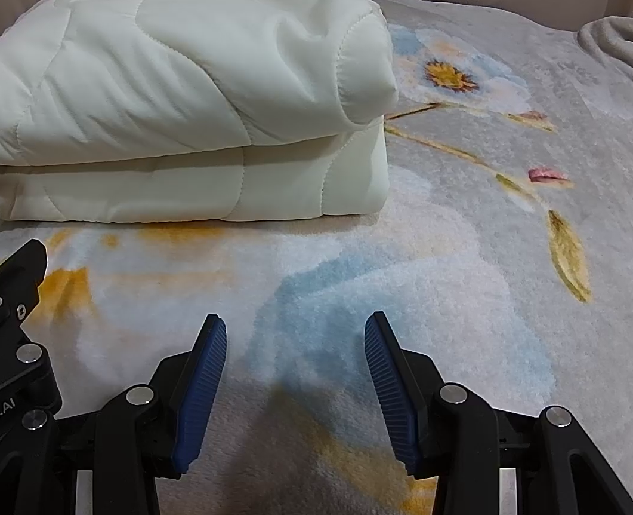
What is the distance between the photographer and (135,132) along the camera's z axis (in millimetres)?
119

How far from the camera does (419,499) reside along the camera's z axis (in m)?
0.100

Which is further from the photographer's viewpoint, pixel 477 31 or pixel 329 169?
pixel 477 31

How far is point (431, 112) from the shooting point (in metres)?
0.267

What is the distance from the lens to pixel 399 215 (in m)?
0.190

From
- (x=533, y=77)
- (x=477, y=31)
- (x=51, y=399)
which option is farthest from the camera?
(x=477, y=31)

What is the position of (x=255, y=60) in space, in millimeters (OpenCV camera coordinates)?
(-19, -62, 104)

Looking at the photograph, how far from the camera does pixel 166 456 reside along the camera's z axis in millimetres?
64

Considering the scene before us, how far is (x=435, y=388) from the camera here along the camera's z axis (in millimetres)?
84

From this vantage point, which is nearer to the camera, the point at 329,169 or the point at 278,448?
the point at 278,448

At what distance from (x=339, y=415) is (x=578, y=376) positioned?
0.110m

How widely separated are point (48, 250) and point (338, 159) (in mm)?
154

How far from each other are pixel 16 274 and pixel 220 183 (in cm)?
9.6

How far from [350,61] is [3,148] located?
0.154 m

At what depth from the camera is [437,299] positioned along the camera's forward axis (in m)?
0.156

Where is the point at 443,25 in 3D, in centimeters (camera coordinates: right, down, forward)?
(16.0, -27.6, 36.7)

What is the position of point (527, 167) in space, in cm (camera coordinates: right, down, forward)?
(15.4, -6.2, 23.1)

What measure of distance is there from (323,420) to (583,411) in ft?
0.374

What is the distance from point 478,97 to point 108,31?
0.997 ft

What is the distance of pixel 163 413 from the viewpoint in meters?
0.075

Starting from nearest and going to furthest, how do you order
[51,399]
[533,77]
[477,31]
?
1. [51,399]
2. [533,77]
3. [477,31]

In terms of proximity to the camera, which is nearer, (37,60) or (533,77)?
(37,60)

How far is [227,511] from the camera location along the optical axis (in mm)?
95
